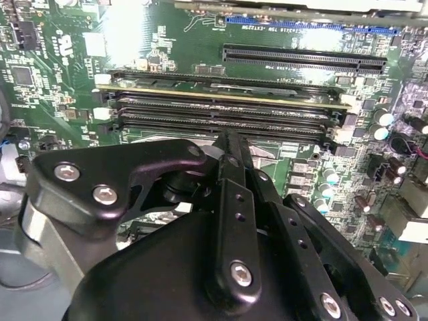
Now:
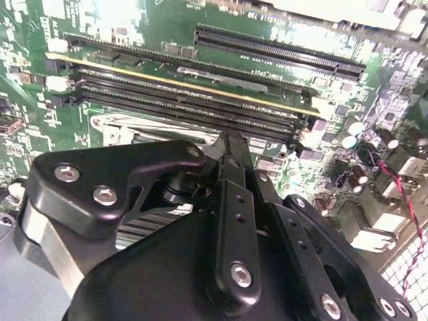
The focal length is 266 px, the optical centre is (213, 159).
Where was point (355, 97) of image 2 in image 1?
[380, 90]
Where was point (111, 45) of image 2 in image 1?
[147, 73]
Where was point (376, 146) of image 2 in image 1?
[409, 135]
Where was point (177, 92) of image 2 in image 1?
[209, 108]
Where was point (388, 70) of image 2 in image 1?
[408, 60]
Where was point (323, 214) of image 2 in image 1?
[365, 211]
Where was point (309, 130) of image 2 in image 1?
[341, 127]
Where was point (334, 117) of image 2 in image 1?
[362, 112]
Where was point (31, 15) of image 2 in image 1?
[76, 57]
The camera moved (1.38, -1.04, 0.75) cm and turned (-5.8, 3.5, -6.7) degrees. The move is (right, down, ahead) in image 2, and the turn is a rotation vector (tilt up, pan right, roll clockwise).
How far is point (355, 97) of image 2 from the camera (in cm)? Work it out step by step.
Match in image 1: (380, 90)
Lens distortion: small
Corrected for the turn = (380, 90) rotated by (5.8, -3.5, 6.7) degrees = (371, 83)
Parallax in x = 371 − 355 = 16 px
Pixels from centre = 371 − 213 = 158 px
Depth = (focal length × move right − pixels from centre × move ahead) ÷ parallax = (266 × 1.38 − 158 × 0.75) ÷ 16 = (367.08 − 118.5) ÷ 16 = 248.58 ÷ 16 = 15.5 cm
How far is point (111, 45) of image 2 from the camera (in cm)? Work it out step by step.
Match in image 1: (147, 73)
Lens distortion: small
Corrected for the turn = (147, 73) rotated by (5.8, -3.5, 6.7) degrees = (139, 32)
Parallax in x = 139 − 111 = 28 px
Pixels from centre = 139 − 213 = -74 px
Depth = (focal length × move right − pixels from centre × move ahead) ÷ parallax = (266 × 1.38 − (-74) × 0.75) ÷ 28 = (367.08 − (-55.5)) ÷ 28 = 422.58 ÷ 28 = 15.1 cm
